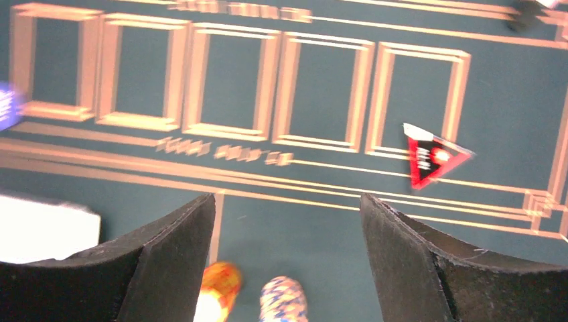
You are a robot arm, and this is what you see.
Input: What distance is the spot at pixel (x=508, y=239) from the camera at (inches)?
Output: 11.3 inches
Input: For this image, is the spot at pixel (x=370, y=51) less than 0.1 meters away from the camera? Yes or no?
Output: no
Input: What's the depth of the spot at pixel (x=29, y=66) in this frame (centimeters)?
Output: 29.9 centimeters
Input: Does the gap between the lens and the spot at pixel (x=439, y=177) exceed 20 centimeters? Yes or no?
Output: yes
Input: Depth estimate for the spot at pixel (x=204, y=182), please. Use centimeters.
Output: 29.9 centimeters
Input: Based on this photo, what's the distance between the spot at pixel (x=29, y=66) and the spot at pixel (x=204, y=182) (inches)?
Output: 8.6 inches
